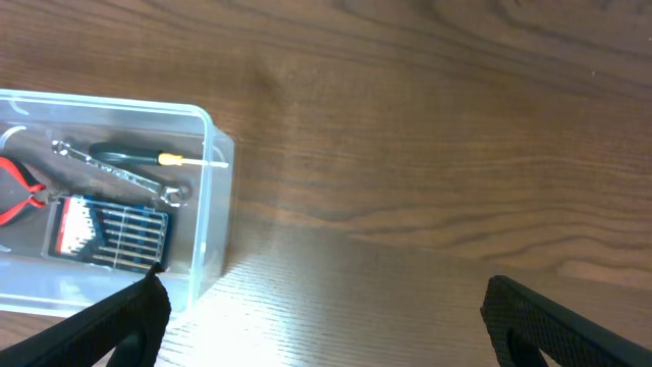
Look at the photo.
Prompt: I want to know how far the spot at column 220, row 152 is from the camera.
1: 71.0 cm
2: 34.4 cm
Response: 2

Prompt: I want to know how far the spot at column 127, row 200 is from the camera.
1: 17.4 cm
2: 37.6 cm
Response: 2

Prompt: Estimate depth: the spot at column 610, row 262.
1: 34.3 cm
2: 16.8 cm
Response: 1

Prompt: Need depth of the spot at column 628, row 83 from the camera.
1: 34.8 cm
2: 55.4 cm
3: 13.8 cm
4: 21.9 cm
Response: 1

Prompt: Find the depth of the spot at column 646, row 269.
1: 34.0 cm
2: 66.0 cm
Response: 1

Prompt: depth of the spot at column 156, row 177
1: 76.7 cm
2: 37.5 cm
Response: 2

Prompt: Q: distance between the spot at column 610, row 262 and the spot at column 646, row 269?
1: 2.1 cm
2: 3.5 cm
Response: 2

